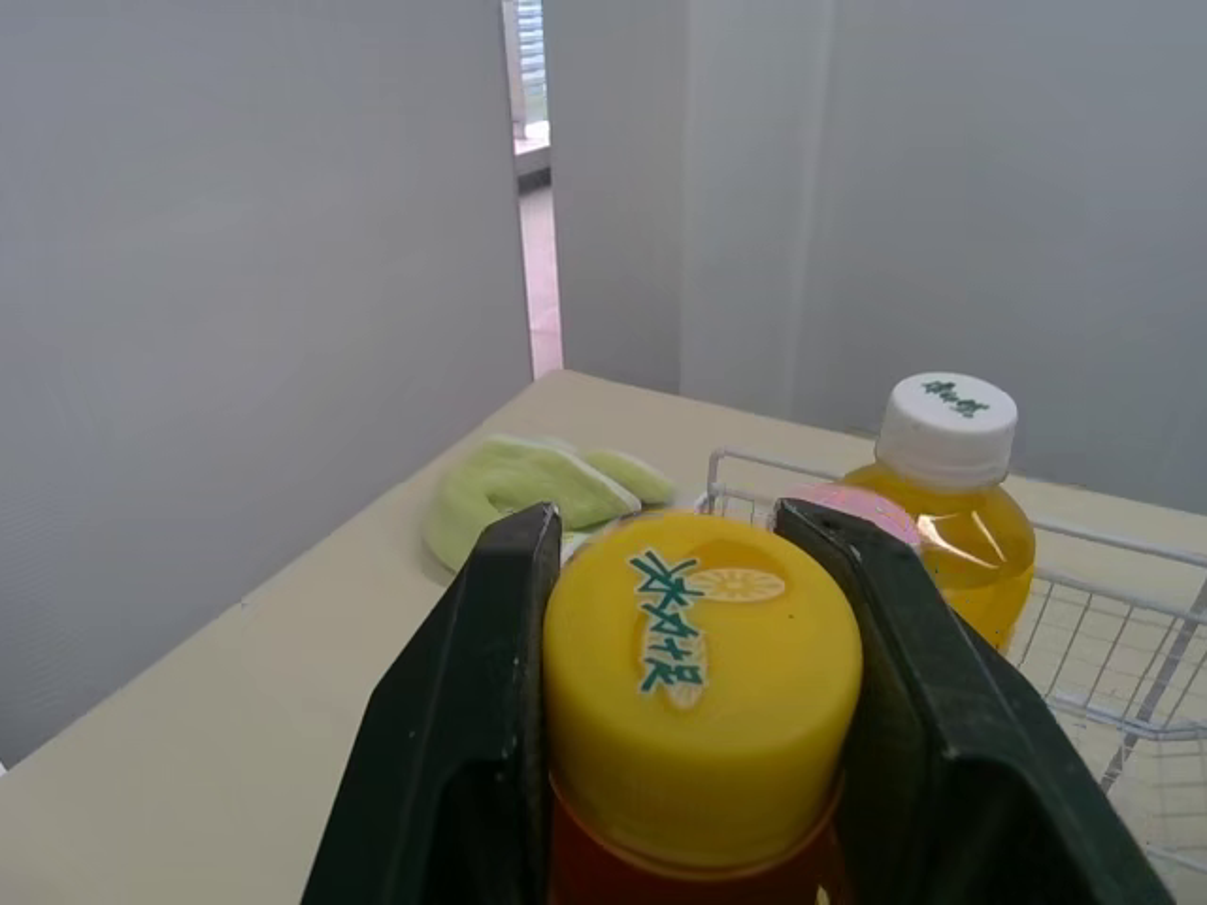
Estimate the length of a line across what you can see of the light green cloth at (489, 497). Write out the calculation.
True size: about 14.1 cm
Edges: (425, 517), (591, 466)
Size in the image = sqrt((591 - 425)^2 + (517 - 466)^2) = 174 px
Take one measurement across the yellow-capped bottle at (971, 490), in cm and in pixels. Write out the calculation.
True size: about 6.2 cm
Edges: (891, 397), (1033, 563)
Size in the image = sqrt((1033 - 891)^2 + (563 - 397)^2) = 218 px
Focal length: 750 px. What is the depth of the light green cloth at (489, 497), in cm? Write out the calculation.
Depth = focal length * true size / size in the image = 750 * 14.1 / 174 = 60.8 cm
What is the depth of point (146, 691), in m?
0.499
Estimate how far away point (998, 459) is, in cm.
19.0
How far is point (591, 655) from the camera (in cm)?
6.7
